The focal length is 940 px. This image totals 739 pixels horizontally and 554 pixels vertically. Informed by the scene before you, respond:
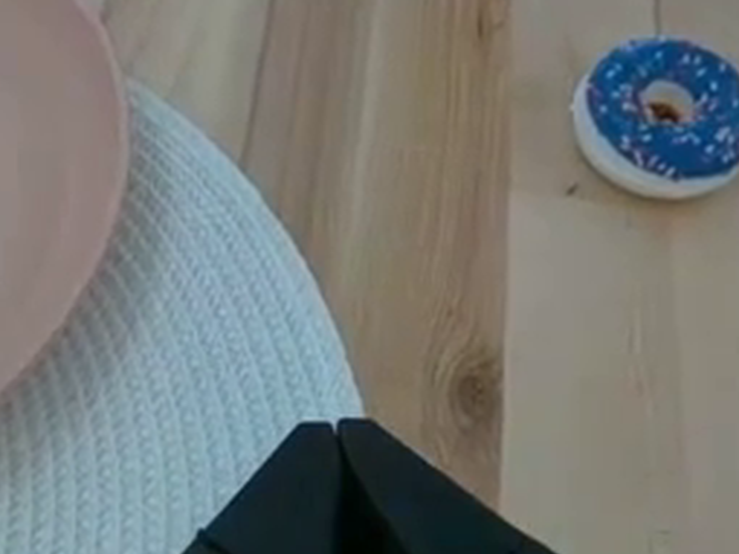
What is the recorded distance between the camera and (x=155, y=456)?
0.22 m

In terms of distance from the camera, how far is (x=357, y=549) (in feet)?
0.28

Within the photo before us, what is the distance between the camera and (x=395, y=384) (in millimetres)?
239

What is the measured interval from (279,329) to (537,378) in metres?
0.07

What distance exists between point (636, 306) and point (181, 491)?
12.7cm

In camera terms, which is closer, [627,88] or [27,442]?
[27,442]

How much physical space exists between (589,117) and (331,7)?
0.09 metres

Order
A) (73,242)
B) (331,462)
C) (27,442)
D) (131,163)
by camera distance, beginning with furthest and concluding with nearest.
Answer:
(131,163)
(73,242)
(27,442)
(331,462)

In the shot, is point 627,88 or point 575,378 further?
point 627,88

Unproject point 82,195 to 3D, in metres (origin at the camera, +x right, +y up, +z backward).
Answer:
(-0.079, 0.022, -0.250)

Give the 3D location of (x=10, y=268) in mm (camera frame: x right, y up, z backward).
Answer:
(-96, 2, -240)

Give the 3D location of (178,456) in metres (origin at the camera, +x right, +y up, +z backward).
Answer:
(-0.047, -0.043, -0.222)

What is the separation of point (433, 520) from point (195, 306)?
17.2 centimetres

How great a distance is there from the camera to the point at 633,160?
261 millimetres

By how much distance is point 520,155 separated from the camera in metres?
0.28

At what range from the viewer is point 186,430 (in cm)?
22.6

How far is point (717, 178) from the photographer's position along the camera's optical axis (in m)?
0.26

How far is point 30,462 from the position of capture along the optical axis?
0.717 ft

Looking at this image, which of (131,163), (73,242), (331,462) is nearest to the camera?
(331,462)

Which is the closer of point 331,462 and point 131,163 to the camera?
point 331,462

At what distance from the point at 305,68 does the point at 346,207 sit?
0.172 ft

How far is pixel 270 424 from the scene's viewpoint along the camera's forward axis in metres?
0.23
